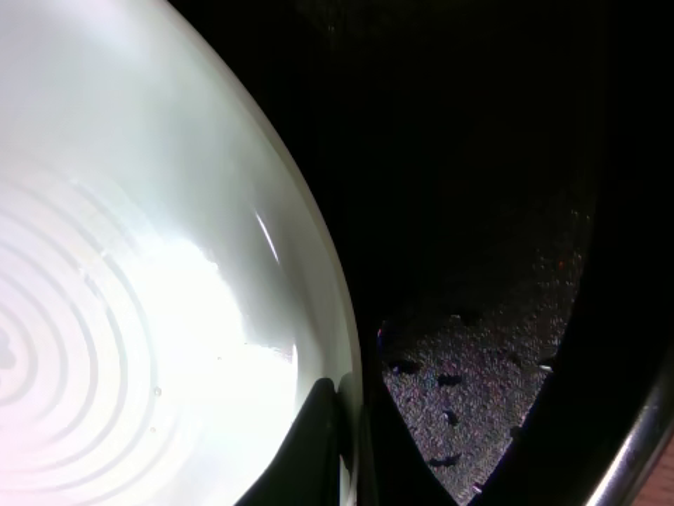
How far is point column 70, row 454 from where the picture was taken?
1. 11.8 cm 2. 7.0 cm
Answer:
1
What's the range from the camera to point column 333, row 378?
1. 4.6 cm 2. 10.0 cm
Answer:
2
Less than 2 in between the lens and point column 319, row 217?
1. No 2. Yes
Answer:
1
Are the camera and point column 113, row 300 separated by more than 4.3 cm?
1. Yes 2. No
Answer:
1
